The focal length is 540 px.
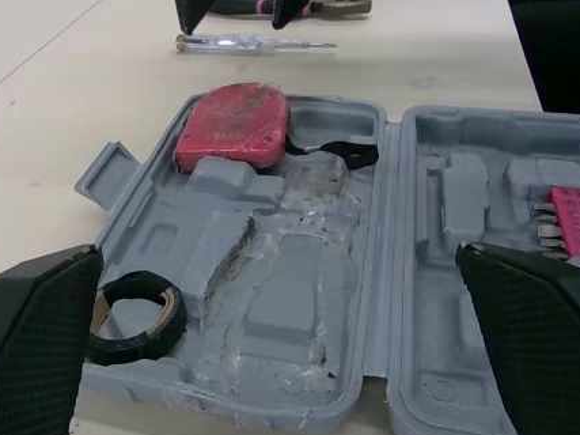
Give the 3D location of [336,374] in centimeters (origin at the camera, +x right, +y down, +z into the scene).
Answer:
(1.6, 5.6, 19.2)

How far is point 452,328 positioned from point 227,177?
128mm

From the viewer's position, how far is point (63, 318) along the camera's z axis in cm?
7.9

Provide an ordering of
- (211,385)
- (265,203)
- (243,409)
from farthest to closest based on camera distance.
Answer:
(265,203) → (211,385) → (243,409)

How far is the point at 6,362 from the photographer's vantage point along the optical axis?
2.38 inches

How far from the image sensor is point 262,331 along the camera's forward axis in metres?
0.208

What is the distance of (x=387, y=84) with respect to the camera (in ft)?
1.238

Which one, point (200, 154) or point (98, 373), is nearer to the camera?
point (98, 373)

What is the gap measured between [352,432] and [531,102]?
0.854 feet

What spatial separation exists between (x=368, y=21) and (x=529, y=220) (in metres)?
0.278

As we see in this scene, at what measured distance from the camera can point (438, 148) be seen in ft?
0.982

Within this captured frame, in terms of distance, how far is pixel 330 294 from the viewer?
22.1cm

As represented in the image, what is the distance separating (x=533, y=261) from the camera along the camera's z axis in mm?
87

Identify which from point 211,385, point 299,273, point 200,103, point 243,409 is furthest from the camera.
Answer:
point 200,103

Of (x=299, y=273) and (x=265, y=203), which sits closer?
(x=299, y=273)

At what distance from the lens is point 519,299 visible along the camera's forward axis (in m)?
0.086

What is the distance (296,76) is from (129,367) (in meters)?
0.266

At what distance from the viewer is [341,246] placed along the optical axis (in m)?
0.242

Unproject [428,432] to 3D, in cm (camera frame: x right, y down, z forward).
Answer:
(4.1, 6.5, 16.4)

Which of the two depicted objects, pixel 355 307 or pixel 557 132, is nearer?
pixel 355 307

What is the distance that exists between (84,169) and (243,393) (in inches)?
7.33

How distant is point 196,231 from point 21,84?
0.806ft

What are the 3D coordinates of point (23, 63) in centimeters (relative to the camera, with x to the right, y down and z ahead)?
(-22.3, -12.9, 42.7)
